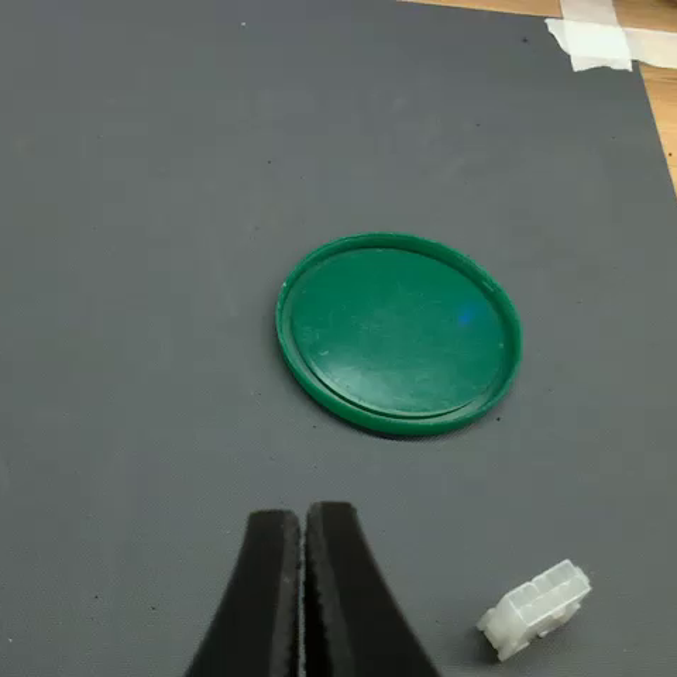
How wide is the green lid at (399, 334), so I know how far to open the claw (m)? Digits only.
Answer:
0.084
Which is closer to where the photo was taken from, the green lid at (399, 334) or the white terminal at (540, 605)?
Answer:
white terminal
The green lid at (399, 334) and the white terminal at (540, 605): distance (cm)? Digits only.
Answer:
10.6
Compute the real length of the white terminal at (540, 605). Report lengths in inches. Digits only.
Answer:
1.2
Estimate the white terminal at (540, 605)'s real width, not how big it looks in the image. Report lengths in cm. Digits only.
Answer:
1.3
